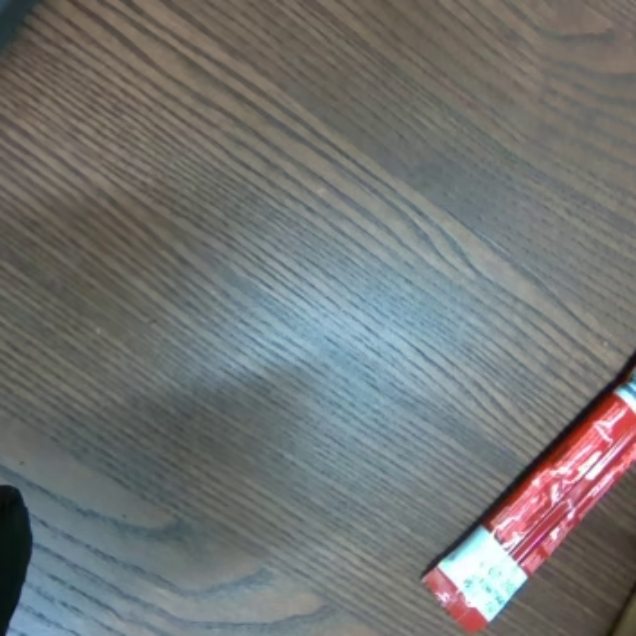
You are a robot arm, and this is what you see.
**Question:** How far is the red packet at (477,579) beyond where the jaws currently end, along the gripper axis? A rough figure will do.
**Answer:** 0.09 metres

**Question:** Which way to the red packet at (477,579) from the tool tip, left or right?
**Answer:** right

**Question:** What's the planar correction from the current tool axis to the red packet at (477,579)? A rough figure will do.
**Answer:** right 0.06 metres, down 0.13 metres

